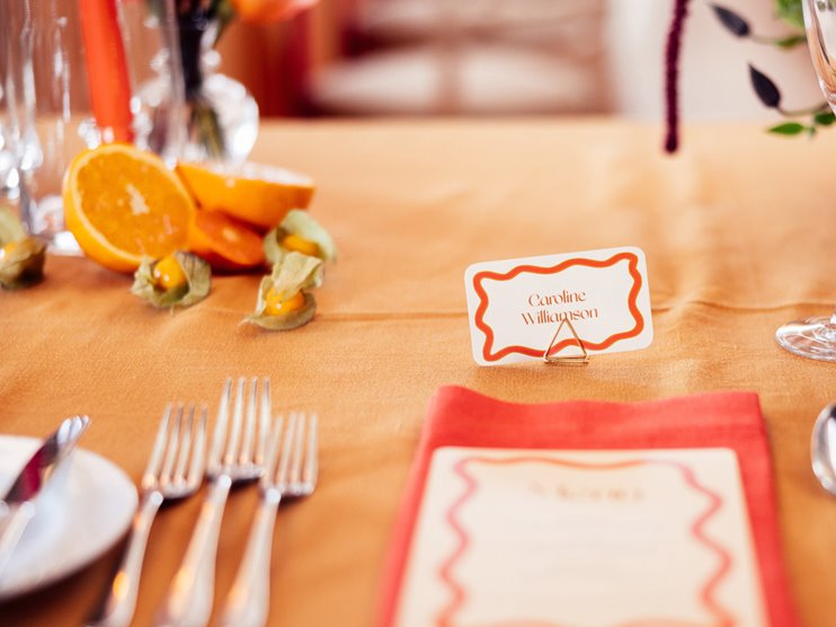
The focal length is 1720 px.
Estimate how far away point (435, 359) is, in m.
0.89
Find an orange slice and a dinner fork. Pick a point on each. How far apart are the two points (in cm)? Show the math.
Orange slice: at (248, 191), depth ≈ 100.6 cm
Dinner fork: at (221, 475), depth ≈ 73.7 cm
Difference across the image ≈ 15.5 cm
Depth difference = 100.6 - 73.7 = 26.9 cm
Total distance = √(difference across the image² + depth difference²) = √(15.5² + 26.9²) = 31.0 cm
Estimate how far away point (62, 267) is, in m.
1.04
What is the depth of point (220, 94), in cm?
121.9
